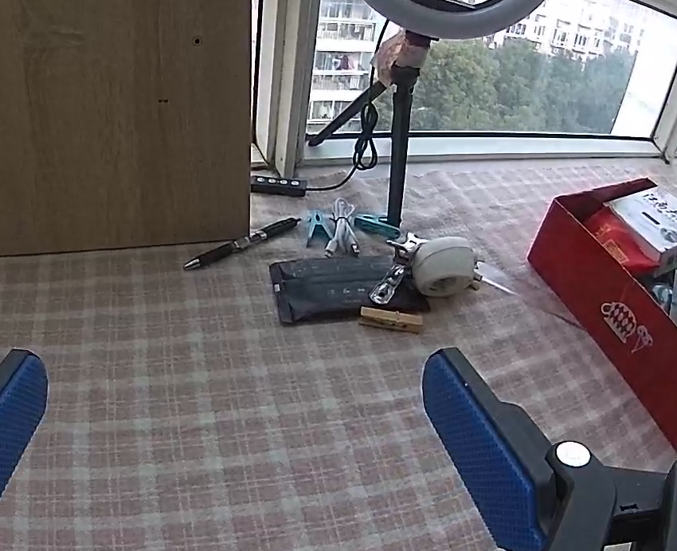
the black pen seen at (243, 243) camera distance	49.7 cm.
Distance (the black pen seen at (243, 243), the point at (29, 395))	40.9 cm.
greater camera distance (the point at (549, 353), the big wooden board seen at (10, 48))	The point at (549, 353).
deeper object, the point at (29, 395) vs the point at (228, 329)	The point at (228, 329).
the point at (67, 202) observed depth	41.8 cm.
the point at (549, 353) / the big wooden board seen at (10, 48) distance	58.9 cm.
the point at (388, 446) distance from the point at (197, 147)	31.7 cm.
